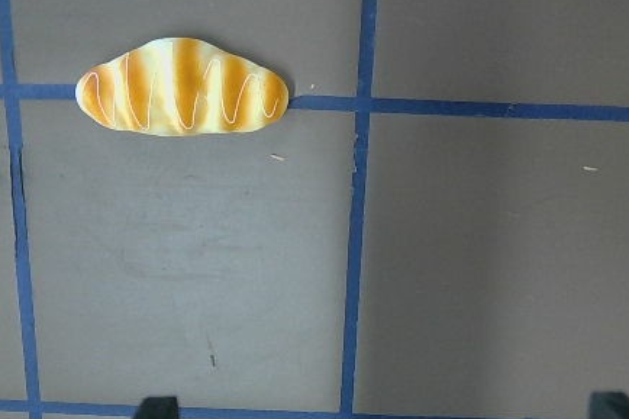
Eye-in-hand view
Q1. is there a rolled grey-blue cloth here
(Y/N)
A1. N

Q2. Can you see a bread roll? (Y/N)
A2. Y

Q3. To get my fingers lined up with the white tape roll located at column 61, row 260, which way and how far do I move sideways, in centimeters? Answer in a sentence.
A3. I don't see any white tape roll in this image.

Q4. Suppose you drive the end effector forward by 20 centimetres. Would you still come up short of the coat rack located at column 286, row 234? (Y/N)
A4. I don't see a coat rack.

